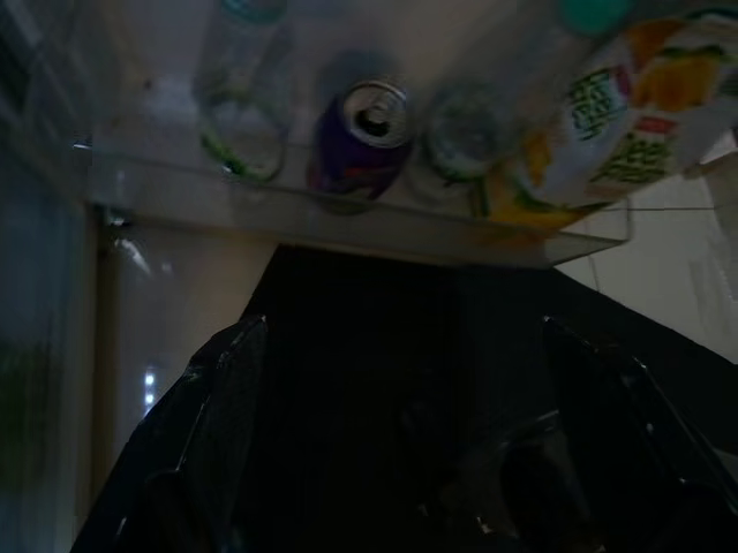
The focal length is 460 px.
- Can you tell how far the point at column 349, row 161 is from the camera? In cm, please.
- approx. 30.5 cm
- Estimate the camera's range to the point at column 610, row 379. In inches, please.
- approx. 3.1 in
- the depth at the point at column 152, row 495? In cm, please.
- approx. 6.3 cm
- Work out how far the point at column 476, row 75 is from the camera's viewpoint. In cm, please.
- approx. 29.4 cm
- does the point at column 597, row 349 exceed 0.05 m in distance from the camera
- yep
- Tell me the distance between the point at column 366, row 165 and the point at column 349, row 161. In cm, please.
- approx. 1.1 cm
